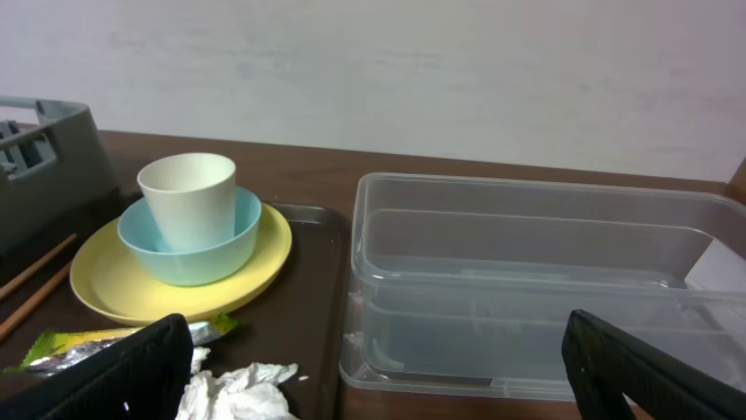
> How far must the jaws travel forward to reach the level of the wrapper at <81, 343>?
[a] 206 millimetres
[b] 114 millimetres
[b] 114 millimetres
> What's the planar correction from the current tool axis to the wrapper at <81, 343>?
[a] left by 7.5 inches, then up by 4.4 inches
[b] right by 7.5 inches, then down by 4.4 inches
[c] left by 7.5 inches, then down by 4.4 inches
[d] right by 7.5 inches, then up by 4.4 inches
[c] left by 7.5 inches, then down by 4.4 inches
